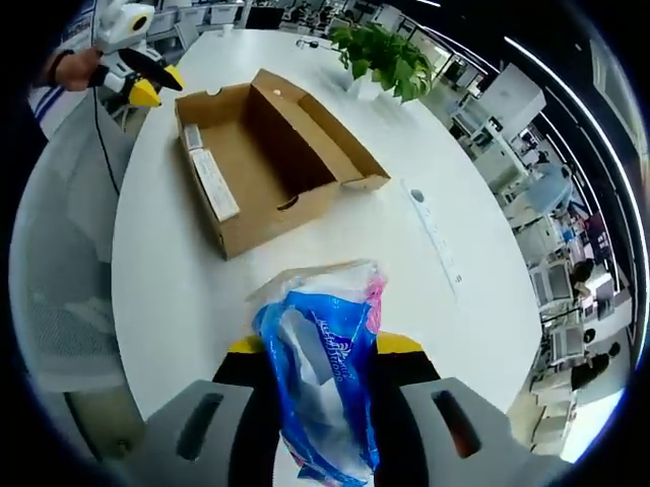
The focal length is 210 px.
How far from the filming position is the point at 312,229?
32.4 centimetres

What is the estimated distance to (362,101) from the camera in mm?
614

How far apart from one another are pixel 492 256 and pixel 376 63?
0.665 m

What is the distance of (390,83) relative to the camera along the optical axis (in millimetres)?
507

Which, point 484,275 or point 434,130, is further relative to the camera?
point 434,130

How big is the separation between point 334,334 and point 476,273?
51.0 centimetres

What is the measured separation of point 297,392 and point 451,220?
0.537 metres

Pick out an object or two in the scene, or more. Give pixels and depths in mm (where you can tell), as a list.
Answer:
- grey mesh chair [61,254]
- box [264,152]: 355 mm
- soft blue-and-white plastic pack [320,375]: 65 mm

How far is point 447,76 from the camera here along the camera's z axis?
3.701 m

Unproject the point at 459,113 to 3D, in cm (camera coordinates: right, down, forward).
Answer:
(189.7, -180.5, 220.4)

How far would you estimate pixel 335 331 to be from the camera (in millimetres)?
78

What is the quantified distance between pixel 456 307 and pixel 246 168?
1.549ft

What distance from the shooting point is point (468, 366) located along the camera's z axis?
12.13 inches

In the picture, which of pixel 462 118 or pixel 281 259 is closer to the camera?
pixel 281 259

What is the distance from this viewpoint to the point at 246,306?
0.796 feet

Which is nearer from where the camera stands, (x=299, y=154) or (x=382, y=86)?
(x=299, y=154)

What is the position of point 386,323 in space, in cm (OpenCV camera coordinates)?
(9.1, 12.5, 29.6)

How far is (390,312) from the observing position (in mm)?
306
